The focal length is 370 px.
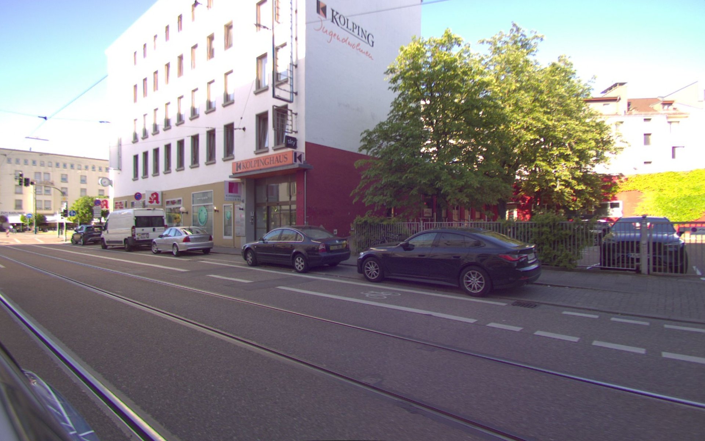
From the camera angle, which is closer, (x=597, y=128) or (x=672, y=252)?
(x=672, y=252)

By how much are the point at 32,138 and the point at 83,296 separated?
3261 cm

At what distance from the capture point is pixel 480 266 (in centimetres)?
826

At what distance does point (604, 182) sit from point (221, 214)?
99.2 ft

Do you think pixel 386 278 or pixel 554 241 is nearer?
pixel 386 278

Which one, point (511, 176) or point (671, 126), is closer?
point (511, 176)

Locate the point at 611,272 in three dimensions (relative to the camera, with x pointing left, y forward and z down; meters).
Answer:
(-6.94, 9.60, 1.35)

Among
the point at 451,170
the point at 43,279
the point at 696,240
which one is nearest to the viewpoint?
the point at 696,240

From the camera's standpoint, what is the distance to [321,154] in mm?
18237

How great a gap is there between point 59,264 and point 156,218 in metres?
7.51

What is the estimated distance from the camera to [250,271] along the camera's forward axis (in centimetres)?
1265

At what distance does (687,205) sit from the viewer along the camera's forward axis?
27.1 meters

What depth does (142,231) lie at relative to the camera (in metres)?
21.6

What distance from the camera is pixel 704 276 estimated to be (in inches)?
338

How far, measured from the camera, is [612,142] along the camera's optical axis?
88.1 feet

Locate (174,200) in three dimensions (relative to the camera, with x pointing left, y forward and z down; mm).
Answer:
(12431, 26466, -1302)

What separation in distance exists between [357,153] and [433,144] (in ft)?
13.4

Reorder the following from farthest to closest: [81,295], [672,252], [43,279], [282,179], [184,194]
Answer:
[184,194] > [282,179] > [43,279] > [672,252] > [81,295]

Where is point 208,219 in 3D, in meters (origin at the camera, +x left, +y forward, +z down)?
(8.89, 23.47, 0.01)

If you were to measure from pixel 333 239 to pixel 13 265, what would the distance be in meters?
13.2

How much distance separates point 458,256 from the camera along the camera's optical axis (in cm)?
834

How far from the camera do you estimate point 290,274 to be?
38.5 feet

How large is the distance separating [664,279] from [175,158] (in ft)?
90.0
